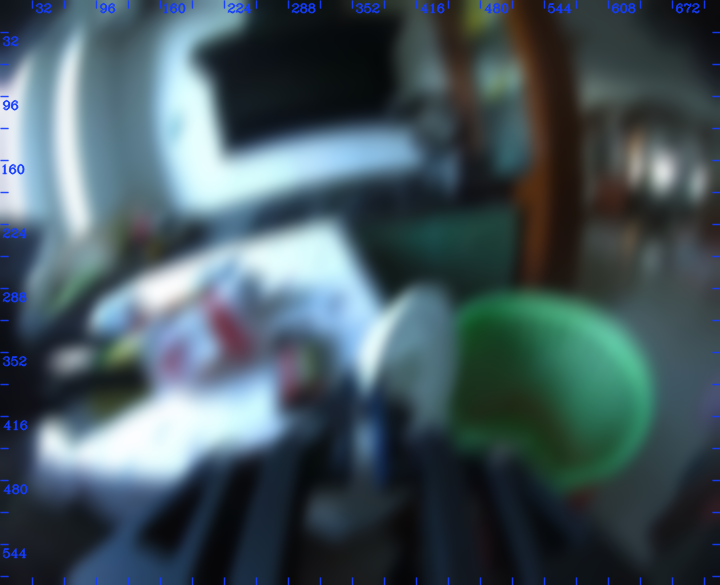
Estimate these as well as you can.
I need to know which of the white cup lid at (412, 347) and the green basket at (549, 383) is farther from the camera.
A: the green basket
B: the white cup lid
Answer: A
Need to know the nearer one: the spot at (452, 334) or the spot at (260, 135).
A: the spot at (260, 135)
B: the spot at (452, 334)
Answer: B
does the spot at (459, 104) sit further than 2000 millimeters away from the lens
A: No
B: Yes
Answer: A
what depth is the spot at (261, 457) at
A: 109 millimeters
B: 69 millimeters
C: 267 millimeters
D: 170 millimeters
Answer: B
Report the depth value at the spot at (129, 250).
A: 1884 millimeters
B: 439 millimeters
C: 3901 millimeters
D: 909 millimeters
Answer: D
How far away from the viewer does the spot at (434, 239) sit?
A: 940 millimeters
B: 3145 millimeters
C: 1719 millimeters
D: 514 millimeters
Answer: A
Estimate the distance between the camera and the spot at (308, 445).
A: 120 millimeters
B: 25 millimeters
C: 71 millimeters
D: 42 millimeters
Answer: C
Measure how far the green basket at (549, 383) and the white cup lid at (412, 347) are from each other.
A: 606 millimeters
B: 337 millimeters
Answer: B
